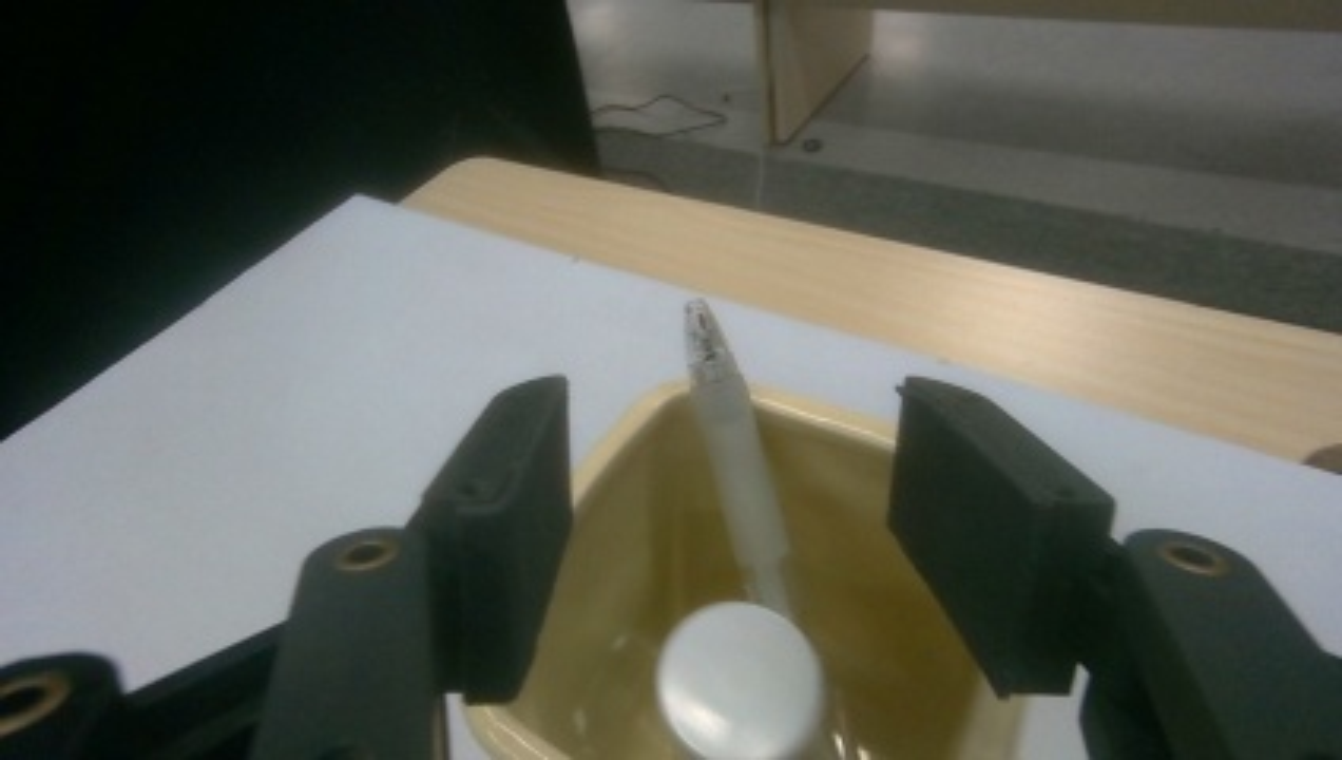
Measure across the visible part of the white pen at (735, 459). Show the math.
Physical size ≈ 1.2 cm
Endpoints: (713, 466), (765, 451)
Size in the image = √((765 − 713)² + (466 − 451)²) = 54 px
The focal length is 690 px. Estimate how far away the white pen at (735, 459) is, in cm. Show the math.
Depth = focal length × physical size / size in the image = 690 × 1.2 / 54 = 15.3 cm
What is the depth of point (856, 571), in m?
0.159
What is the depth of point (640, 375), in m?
0.310
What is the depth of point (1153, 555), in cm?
6.4
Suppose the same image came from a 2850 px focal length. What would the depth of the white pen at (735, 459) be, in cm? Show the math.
Depth = focal length × physical size / size in the image = 2850 × 1.2 / 54 = 63.3 cm
